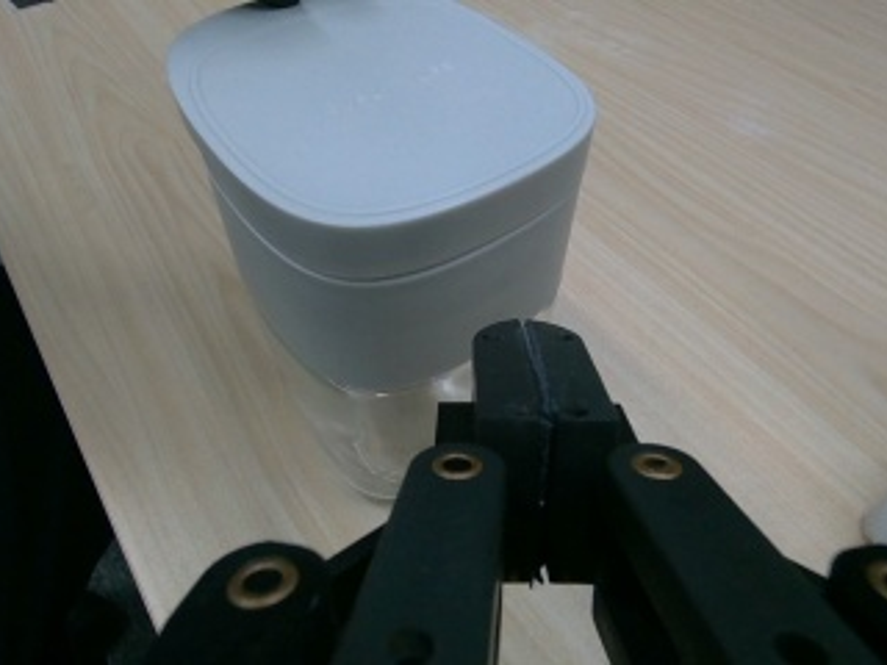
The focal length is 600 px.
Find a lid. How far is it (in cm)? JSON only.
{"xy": [375, 106], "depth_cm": 11.6}
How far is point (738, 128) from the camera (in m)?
0.322
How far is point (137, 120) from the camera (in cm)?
30.1
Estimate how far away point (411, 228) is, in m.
0.100
